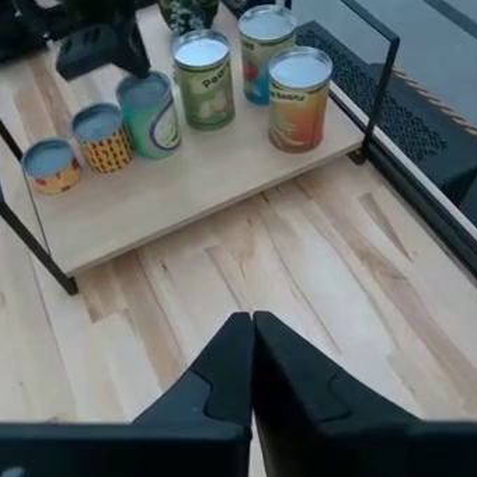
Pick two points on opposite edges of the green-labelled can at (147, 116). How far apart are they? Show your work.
True size ≈ 5.8 cm
Endpoints: (126, 121), (174, 110)
Size in pixels = √((174 − 126)² + (121 − 110)²) = 49 px
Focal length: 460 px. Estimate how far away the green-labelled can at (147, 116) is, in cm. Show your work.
Depth = focal length × true size / size in pixels = 460 × 5.8 / 49 = 54.4 cm
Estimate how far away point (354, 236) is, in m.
0.543
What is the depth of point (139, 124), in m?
0.539
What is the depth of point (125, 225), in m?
0.531
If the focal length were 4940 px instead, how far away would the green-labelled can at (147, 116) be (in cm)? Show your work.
Depth = focal length × true size / size in pixels = 4940 × 5.8 / 49 = 584.7 cm
